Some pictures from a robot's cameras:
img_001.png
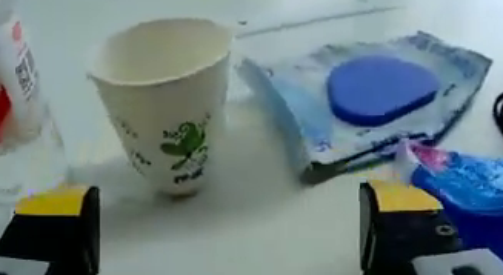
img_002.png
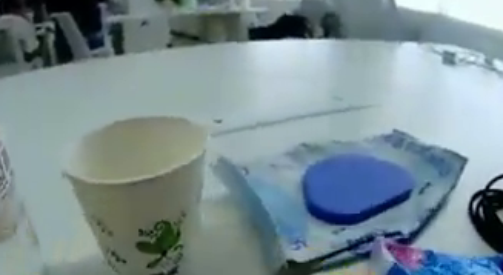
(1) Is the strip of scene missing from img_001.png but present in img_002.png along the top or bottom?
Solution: top
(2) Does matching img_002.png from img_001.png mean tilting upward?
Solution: yes
